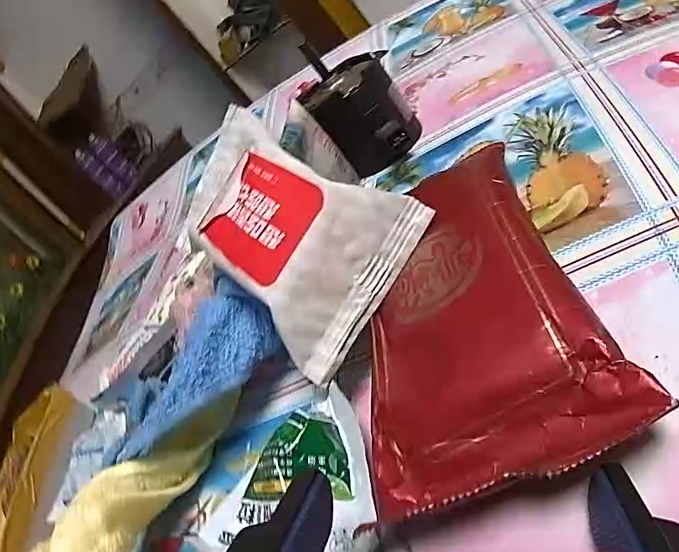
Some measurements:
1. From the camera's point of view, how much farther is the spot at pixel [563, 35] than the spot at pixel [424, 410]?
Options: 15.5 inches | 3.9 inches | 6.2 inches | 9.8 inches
6.2 inches
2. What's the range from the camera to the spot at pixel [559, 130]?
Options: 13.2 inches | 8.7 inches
8.7 inches
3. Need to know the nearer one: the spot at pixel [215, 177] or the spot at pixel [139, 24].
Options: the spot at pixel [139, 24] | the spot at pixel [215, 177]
the spot at pixel [215, 177]
